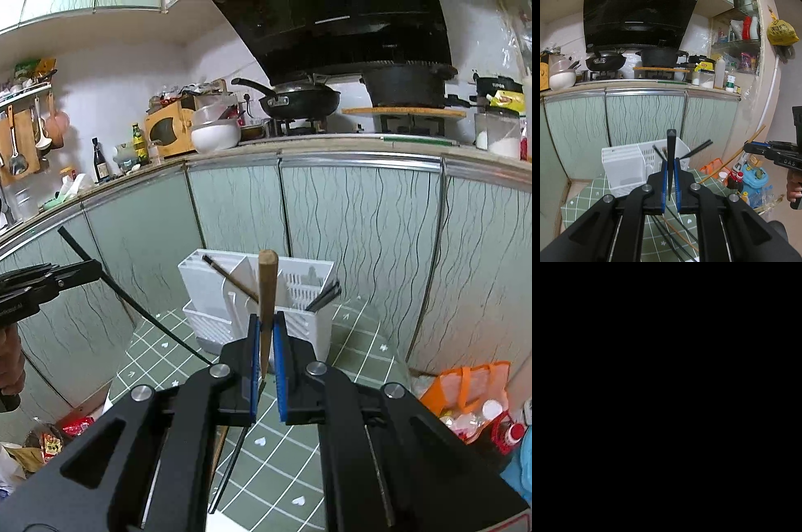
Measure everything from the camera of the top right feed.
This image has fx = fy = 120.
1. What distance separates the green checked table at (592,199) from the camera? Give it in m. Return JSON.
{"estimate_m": 0.310}
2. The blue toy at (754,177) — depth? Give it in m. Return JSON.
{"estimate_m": 0.737}
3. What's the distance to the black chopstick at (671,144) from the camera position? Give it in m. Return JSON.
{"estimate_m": 0.094}
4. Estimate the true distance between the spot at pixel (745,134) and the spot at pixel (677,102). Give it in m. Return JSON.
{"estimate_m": 0.540}
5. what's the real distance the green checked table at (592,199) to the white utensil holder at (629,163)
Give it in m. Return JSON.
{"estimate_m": 0.223}
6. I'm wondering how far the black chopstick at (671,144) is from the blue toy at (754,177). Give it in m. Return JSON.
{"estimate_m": 0.963}
